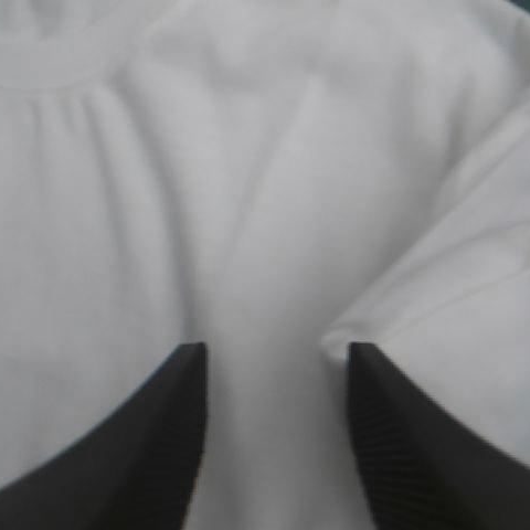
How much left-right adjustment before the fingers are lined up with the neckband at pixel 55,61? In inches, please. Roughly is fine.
3 in left
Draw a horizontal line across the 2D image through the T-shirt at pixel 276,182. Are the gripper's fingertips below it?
yes
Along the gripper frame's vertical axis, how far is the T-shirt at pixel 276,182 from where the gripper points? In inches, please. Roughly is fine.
1 in up
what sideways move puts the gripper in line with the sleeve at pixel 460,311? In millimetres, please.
60 mm right
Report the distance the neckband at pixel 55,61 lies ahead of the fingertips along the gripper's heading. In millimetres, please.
approx. 126 mm
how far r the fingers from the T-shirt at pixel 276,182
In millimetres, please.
approx. 89 mm
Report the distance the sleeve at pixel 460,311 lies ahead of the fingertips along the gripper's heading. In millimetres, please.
approx. 52 mm
